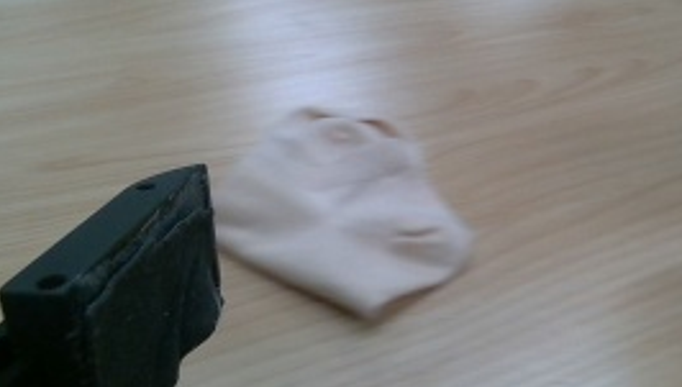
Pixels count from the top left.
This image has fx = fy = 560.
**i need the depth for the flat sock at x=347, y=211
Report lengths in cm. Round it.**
23

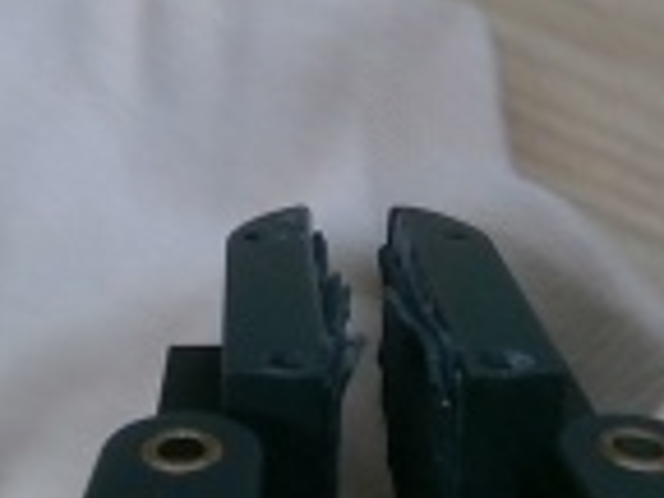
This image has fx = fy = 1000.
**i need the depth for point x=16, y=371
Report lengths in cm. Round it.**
12

